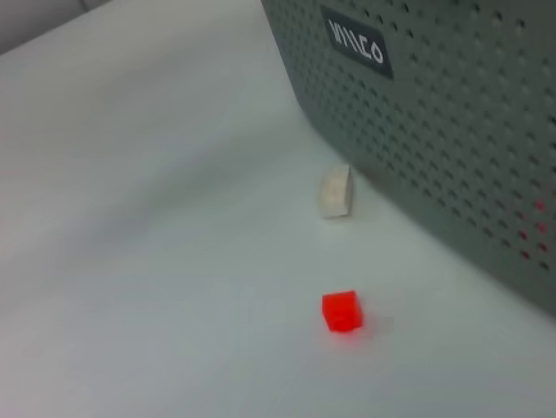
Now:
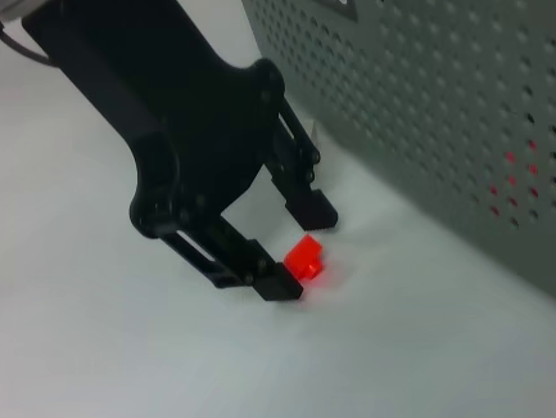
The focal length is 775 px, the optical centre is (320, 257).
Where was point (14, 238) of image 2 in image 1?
[67, 280]
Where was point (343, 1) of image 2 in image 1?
[379, 61]
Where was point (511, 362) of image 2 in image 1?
[544, 399]
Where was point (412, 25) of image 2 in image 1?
[445, 84]
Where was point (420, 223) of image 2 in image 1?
[453, 264]
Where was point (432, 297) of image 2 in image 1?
[466, 336]
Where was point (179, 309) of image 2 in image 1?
[224, 347]
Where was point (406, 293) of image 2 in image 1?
[441, 333]
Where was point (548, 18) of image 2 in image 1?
out of view
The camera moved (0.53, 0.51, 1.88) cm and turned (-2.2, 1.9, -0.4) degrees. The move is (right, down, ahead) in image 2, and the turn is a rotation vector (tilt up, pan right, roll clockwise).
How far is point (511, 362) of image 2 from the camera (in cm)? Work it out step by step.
Match in image 1: (544, 399)
Lens distortion: small
Without the rotation = (544, 399) rotated by (2.2, -1.9, 0.4) degrees = (514, 369)
Parallax in y = 369 - 362 = 7 px, too small to triangulate
Estimated depth ≈ 29.4 cm
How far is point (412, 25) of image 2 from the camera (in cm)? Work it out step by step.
Match in image 1: (445, 84)
Lens distortion: small
Without the rotation = (445, 84) rotated by (2.2, -1.9, 0.4) degrees = (421, 54)
Parallax in y = 54 - 25 = 29 px
Pixels from centre = 54 - 257 = -203 px
Depth = (focal length × move down - pixels from centre × move ahead) / parallax = (775 × 0.51 - (-203) × 1.88) / 29 = (395.25 - (-381.64)) / 29 = 776.89 / 29 = 26.8 cm
